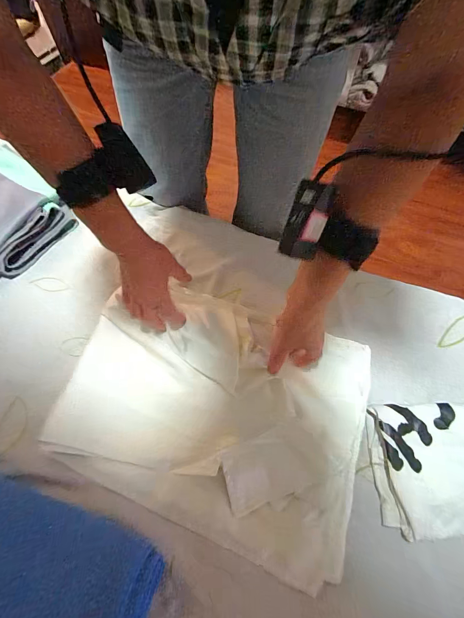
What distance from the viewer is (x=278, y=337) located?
0.354 m

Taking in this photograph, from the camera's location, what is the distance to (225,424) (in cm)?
36.9

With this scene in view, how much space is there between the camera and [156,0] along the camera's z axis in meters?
0.164

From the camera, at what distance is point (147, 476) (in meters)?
0.362

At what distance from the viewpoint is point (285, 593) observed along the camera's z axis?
0.972 feet

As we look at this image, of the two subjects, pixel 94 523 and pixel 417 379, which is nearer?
pixel 94 523

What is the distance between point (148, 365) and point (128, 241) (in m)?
0.179

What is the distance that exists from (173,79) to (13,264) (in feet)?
1.261

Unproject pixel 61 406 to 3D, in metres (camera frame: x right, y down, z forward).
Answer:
(-0.224, 0.128, 0.387)

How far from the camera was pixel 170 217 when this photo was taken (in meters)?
0.553

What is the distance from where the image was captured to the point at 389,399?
0.376 m

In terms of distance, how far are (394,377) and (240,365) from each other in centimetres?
20.9

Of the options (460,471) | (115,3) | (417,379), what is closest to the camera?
(115,3)

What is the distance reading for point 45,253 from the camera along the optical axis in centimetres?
51.7

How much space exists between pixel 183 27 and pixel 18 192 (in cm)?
48.6

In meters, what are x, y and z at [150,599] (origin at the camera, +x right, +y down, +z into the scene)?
(-0.083, 0.294, 0.298)

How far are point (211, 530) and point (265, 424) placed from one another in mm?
126

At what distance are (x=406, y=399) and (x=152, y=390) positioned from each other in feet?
1.100

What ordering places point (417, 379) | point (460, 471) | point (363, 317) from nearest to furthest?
point (460, 471) → point (417, 379) → point (363, 317)

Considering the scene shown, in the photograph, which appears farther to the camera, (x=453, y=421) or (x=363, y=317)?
(x=363, y=317)

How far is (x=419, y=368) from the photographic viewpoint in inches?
15.91

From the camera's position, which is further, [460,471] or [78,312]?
[78,312]

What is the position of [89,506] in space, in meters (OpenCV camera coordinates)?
(-0.168, 0.233, 0.349)
